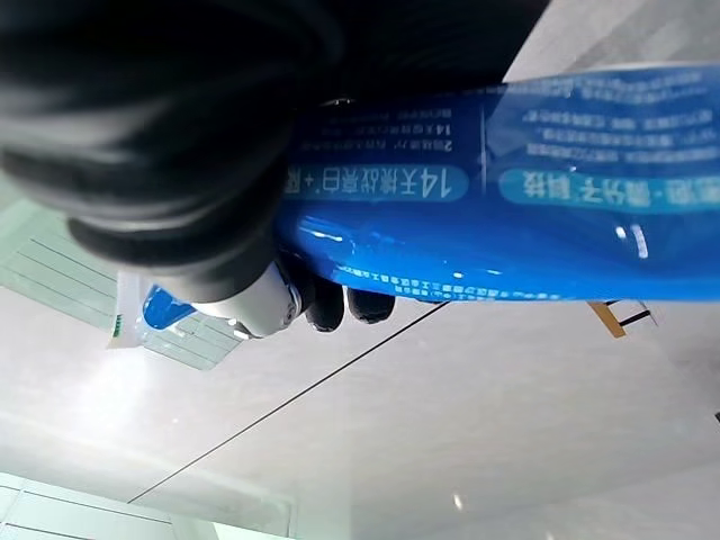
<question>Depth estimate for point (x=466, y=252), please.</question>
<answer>2.9 inches</answer>
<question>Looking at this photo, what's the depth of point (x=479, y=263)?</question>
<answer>2.9 inches</answer>
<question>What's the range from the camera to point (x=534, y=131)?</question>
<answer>2.9 inches</answer>
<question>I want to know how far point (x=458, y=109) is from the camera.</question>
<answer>3.0 inches</answer>
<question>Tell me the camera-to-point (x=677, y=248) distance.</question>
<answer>2.6 inches</answer>
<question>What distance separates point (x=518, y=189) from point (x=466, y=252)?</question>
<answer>0.6 inches</answer>
